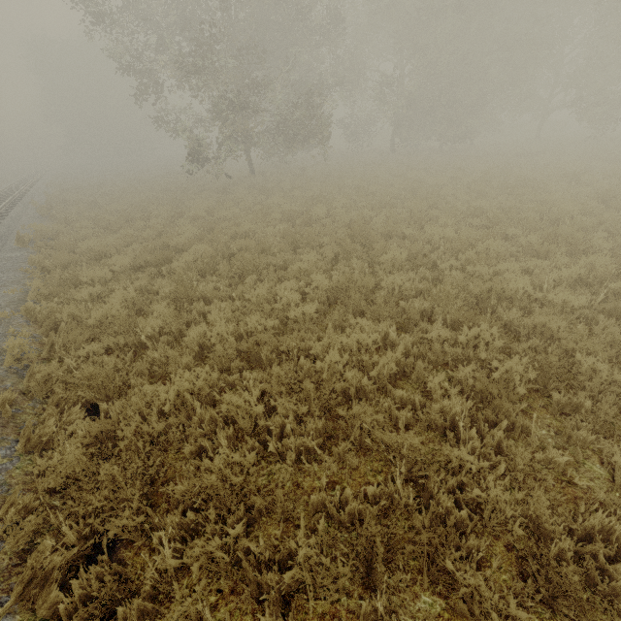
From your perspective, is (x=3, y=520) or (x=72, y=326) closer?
(x=3, y=520)

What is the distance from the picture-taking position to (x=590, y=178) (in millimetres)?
12766

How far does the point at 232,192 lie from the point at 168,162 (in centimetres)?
3308

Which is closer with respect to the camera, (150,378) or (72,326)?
(150,378)

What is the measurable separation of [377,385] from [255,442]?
1.75 meters

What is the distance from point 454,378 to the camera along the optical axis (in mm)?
4320

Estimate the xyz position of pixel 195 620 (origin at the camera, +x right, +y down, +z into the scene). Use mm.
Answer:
(-923, 2488, 2492)

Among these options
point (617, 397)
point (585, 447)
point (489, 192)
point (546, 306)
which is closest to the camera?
point (585, 447)

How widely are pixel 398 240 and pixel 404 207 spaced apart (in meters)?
4.41

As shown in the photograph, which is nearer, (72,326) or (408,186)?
(72,326)

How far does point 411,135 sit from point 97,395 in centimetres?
2873

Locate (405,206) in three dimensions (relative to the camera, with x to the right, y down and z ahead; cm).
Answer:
(386, -425, 1266)

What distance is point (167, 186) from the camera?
2222cm

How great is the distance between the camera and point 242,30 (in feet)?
60.1

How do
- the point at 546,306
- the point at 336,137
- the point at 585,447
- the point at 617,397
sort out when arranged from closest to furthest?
the point at 585,447
the point at 617,397
the point at 546,306
the point at 336,137

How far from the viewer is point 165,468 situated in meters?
3.40

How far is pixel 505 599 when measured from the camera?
2404mm

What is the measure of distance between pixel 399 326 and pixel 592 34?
32.9m

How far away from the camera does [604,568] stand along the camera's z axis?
2.47 metres

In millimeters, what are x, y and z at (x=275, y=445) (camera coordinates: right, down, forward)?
(-407, 1555, 3566)
